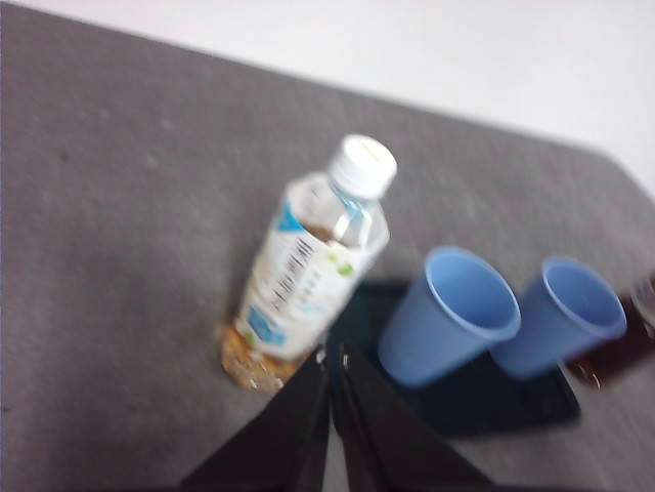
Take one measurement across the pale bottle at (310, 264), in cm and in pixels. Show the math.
Real size ≈ 6.5 cm
Edge pixels: (266, 234), (352, 292)
Apparent size = √((352 − 266)² + (292 − 234)²) = 104 px
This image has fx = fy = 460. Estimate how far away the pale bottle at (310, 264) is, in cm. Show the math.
Depth = focal length × real size ÷ apparent size = 460 × 6.5 ÷ 104 = 28.8 cm
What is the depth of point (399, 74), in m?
0.78
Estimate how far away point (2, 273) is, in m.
0.35
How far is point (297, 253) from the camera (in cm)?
26.1
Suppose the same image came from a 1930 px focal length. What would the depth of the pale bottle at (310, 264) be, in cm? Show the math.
Depth = focal length × real size ÷ apparent size = 1930 × 6.5 ÷ 104 = 120.6 cm
